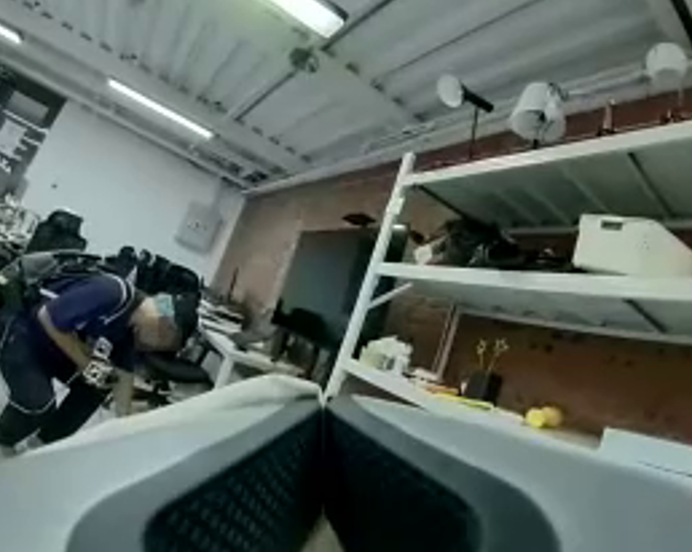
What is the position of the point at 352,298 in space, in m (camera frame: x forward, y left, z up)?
(2.203, -0.036, -0.124)

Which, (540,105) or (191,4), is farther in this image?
(191,4)

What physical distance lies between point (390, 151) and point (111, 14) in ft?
8.941

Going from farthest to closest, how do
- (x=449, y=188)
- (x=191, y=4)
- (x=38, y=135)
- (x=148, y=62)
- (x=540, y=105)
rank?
(x=38, y=135)
(x=148, y=62)
(x=191, y=4)
(x=449, y=188)
(x=540, y=105)

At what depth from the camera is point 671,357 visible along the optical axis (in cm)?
126.2

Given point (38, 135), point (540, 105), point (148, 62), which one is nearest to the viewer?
point (540, 105)

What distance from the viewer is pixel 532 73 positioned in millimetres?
2139

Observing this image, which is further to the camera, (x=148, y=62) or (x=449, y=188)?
(x=148, y=62)

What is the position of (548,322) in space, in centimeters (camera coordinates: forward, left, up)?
(166.8, -86.2, -21.9)

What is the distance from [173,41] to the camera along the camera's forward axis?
9.634 ft

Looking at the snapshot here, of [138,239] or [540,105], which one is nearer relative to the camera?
[540,105]

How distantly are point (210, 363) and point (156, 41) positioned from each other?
2.946 meters

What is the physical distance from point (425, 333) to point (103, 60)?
3.937 m

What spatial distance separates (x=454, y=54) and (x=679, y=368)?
2024mm

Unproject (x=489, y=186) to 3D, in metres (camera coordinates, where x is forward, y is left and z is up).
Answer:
(1.586, -0.591, 0.355)

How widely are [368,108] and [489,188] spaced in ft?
5.582

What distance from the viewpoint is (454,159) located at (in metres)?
2.618

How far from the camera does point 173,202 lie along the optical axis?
15.864ft

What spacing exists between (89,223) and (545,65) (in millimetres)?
4903

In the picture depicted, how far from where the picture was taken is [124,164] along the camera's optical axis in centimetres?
448.5

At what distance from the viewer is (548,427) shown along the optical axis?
3.672 feet

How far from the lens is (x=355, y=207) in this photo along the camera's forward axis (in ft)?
11.031

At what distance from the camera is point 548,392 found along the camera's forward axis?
1.616 m
